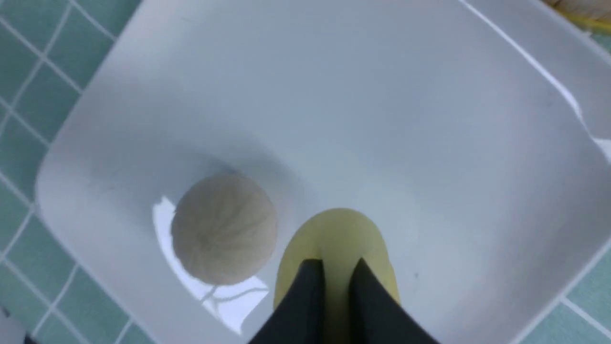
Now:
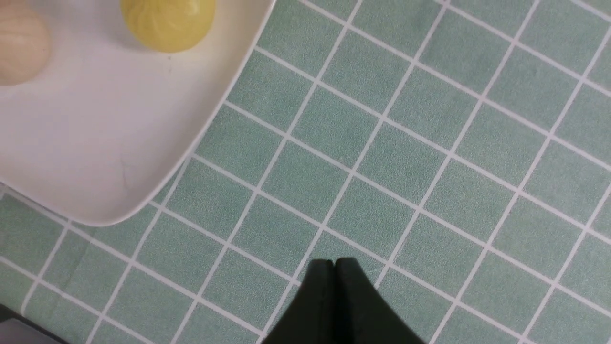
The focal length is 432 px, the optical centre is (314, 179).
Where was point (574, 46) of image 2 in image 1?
out of view
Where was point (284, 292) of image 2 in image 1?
out of view
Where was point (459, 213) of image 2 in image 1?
out of view
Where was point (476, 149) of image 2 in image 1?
out of view
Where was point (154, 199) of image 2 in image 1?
out of view
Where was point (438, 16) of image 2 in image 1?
out of view
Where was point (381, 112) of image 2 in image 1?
out of view
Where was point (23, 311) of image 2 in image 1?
out of view
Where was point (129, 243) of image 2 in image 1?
out of view
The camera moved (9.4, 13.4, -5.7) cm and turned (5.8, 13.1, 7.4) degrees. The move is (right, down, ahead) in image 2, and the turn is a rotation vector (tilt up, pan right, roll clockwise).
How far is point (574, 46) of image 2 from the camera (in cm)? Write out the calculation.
Same point in image 1: out of view, so can't triangulate
Depth ≈ 27.6 cm
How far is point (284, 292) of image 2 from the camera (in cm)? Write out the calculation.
Same point in image 1: out of view, so can't triangulate
Depth ≈ 28.2 cm
